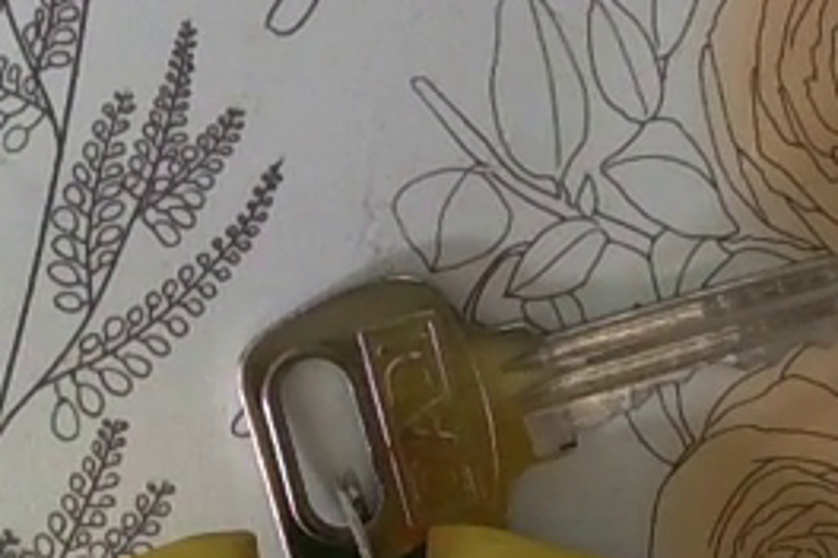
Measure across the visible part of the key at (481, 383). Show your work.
Actual size ≈ 4.6 cm
Opposite edges: (261, 471), (763, 272)
Apparent size = √((763 - 261)² + (471 - 272)²) = 540 px
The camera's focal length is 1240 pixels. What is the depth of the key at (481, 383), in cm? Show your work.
Distance = focal length · actual size / apparent size = 1240 · 4.6 / 540 = 10.6 cm
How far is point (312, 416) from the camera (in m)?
0.10
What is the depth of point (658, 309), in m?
0.10
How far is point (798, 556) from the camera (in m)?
0.11
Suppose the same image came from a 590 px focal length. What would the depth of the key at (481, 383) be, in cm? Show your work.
Distance = focal length · actual size / apparent size = 590 · 4.6 / 540 = 5.0 cm
